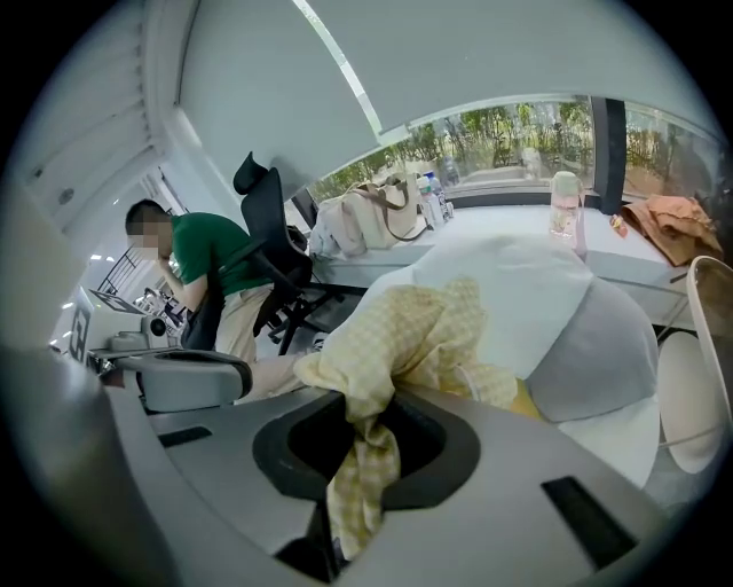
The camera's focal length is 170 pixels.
Input: camera to the cloth at (400, 334) longer than camera to the spot at (219, 244)? Yes or no?
Output: No.
Input: I'm trying to figure out how much farther back the office chair at (269, 217) is than the spot at (243, 240). Any idea?
Output: ~18 cm.
Input: Does the spot at (306, 211) appear deeper in the image than the spot at (367, 236)? Yes or no?
Output: Yes.
Input: Distance of the spot at (369, 361) from the lens?
Output: ~9 cm.
Input: What's the distance to the spot at (491, 163) from the camera position?
Output: ~69 cm.
Input: What is the direct line distance between the cloth at (400, 334) and the office chair at (269, 217)?
Output: ~106 cm.
